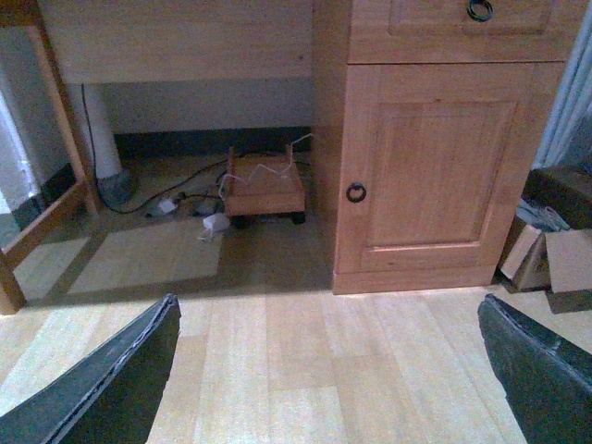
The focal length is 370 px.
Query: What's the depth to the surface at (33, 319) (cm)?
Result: About 86.9 cm.
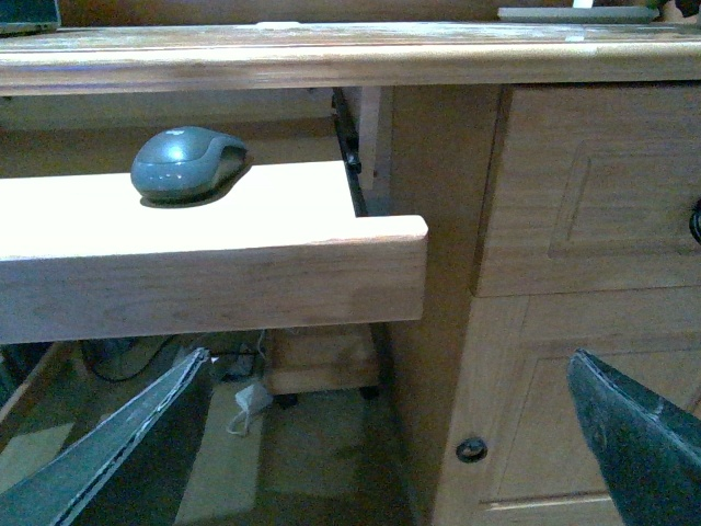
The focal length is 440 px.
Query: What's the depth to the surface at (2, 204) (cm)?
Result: About 27.7 cm.
